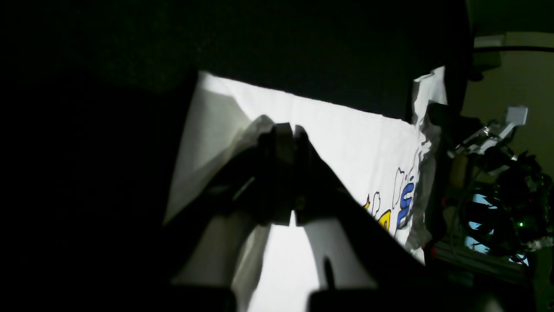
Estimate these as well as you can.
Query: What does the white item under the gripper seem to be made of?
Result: It seems to be made of fabric.
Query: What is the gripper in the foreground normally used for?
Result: Grasping and holding things
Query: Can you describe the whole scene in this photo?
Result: A dark gripper points at a brightly lit white item that looks like cloth, with blue and yellow markings near its right side. The surface around it is almost black. On the far right is a dim, cluttered background with what look like cables and a small green light.
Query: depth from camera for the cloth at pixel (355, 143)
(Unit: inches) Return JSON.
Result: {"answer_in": 9.2}
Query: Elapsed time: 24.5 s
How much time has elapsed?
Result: The elapsed time is 24.5 s.
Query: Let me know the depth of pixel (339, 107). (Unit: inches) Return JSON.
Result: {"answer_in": 8.0}
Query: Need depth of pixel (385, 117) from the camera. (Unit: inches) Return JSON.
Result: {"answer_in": 11.4}
